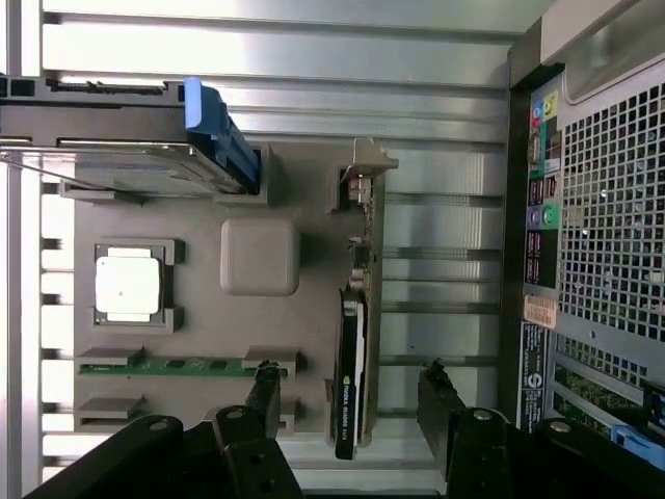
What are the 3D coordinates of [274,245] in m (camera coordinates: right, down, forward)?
(-0.021, -0.003, 0.152)

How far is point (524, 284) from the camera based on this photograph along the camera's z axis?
28.6 centimetres

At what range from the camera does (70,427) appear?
0.975ft

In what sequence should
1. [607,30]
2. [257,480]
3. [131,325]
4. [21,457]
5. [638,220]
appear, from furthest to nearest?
[21,457], [131,325], [607,30], [638,220], [257,480]

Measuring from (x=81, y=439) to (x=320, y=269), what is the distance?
0.709ft

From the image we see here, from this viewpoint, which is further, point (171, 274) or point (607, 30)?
point (171, 274)

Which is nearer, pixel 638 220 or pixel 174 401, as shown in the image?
pixel 638 220

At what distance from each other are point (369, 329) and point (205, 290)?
0.128m

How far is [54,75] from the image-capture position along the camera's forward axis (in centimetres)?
29.1

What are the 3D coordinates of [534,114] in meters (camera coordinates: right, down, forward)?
(0.137, -0.094, 0.274)

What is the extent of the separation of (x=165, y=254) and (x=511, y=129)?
254 mm

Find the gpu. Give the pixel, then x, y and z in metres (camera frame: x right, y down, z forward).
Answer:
(351, 364), at (0.011, 0.059, 0.220)

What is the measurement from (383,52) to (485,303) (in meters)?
0.198

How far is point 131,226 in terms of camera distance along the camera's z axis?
286 mm

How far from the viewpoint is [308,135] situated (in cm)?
29.6

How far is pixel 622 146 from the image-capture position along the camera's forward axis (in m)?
0.200

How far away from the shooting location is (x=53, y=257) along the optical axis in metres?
0.293

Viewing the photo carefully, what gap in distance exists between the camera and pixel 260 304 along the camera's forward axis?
29.1 centimetres
